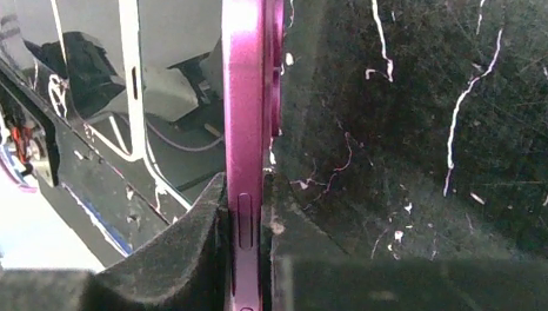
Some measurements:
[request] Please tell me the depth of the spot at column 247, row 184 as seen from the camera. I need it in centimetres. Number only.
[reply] 11
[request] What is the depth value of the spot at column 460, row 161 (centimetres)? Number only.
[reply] 15
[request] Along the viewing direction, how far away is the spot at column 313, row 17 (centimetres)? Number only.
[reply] 17
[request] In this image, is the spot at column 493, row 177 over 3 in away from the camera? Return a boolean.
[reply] True
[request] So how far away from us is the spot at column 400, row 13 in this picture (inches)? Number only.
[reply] 6
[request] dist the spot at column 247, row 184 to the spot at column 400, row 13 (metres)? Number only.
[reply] 0.07
